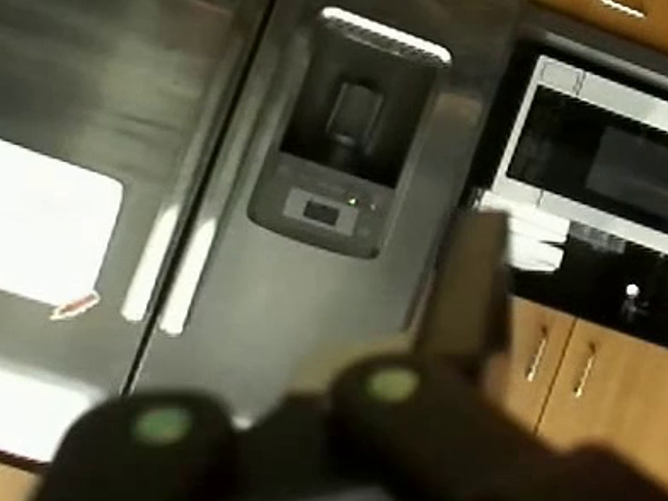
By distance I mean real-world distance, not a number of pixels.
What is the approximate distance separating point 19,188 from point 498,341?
73.51 inches

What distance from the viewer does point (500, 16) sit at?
196.7 cm

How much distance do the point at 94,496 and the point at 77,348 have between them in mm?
1902

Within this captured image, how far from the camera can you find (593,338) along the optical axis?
92.67 inches

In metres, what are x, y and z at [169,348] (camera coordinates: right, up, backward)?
(-0.232, -0.141, -1.987)

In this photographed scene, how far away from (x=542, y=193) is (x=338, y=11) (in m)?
0.586

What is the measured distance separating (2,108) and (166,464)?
1.894m

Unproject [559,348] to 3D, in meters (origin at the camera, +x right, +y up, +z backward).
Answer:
(0.421, -0.188, -2.353)

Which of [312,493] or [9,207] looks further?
[9,207]

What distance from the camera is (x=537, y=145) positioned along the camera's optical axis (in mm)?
2319

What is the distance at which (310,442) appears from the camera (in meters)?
0.117

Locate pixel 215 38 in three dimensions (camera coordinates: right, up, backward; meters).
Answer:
(-0.171, 0.317, -1.927)

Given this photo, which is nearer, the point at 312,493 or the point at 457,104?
the point at 312,493

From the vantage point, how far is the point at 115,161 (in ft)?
6.357

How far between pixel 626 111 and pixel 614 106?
0.024m

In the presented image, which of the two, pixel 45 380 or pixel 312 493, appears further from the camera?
pixel 45 380

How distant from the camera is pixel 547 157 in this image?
7.617 ft

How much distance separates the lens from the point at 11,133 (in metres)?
1.937

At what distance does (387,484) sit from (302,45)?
1857mm

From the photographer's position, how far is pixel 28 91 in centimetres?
193.1

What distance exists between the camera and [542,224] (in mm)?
2400
